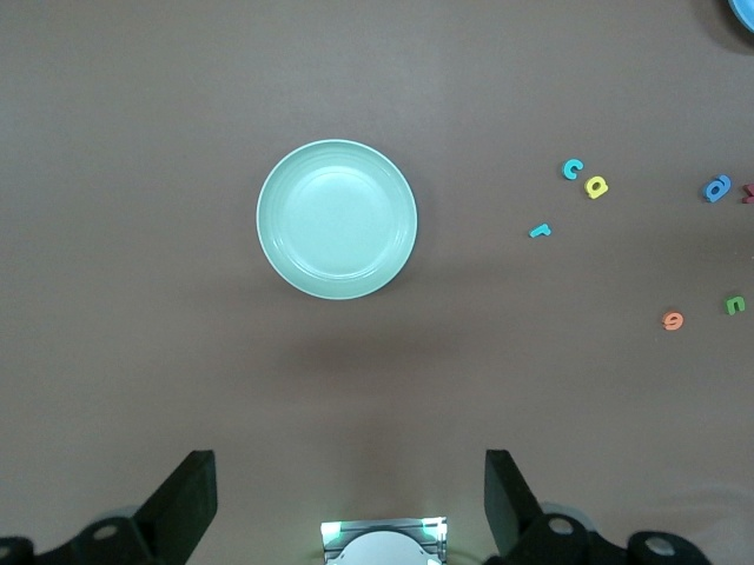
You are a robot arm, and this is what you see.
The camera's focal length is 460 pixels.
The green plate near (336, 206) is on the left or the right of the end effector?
Left!
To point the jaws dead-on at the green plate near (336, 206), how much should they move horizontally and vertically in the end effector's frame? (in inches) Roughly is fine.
It's 2 in left and 5 in up in the gripper's frame.
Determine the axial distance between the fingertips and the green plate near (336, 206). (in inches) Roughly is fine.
The green plate near (336, 206): 17 in.
